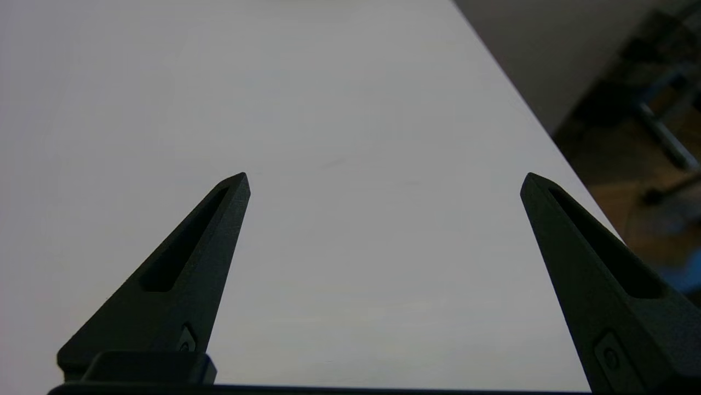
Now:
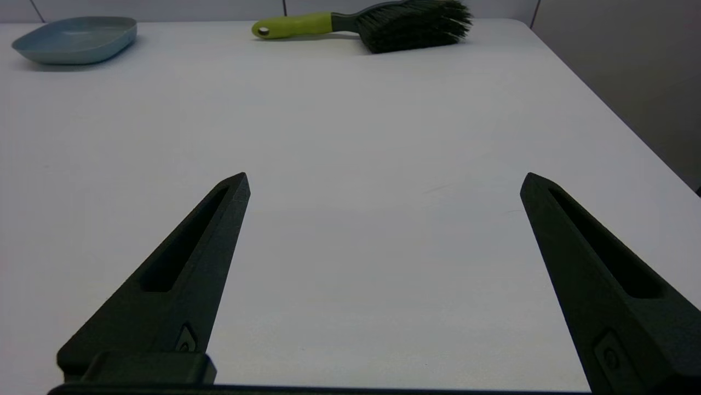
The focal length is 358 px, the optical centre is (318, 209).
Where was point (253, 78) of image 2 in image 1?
[177, 30]
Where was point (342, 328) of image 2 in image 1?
[259, 327]
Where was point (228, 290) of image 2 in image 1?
hidden
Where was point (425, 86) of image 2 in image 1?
[361, 62]
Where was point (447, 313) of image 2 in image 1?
[359, 311]
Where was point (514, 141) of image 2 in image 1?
[439, 133]
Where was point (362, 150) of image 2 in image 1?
[290, 131]
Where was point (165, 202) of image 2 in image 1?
[70, 180]
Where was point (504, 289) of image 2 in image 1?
[413, 288]
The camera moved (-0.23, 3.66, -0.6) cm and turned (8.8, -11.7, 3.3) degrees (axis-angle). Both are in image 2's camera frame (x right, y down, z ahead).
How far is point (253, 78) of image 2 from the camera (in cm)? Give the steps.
In image 1: (177, 30)
Lens distortion: too large to triangulate
Depth: about 47.7 cm
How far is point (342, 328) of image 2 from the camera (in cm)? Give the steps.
In image 1: (259, 327)
Lens distortion: small
Corrected for the turn = (259, 327) rotated by (-8.8, 11.7, -3.3) degrees = (340, 391)
Shift in y = 391 - 328 = 63 px
Pixels from centre = 391 - 209 = 182 px
Depth = (focal length * move down - pixels from centre * move ahead) / shift = (358 * 3.66 - 182 * (-0.6)) / 63 = (1310.28 - (-109.2)) / 63 = 1419.48 / 63 = 22.5 cm
